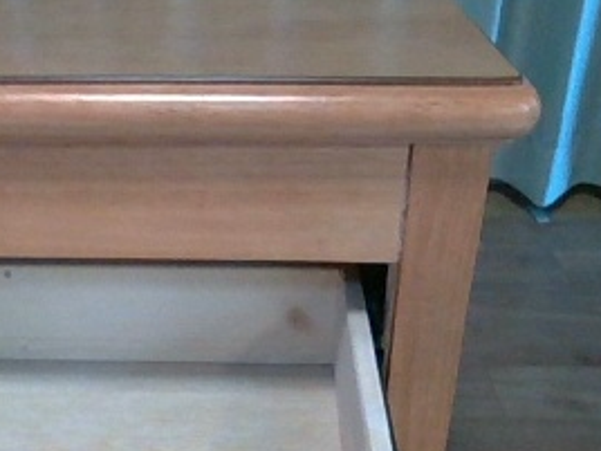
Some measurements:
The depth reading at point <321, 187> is 42 centimeters.
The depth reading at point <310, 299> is 52 centimeters.
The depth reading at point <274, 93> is 40 centimeters.
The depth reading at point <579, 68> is 143 centimeters.
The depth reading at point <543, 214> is 148 centimeters.
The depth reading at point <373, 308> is 50 centimeters.
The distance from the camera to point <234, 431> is 49 centimeters.
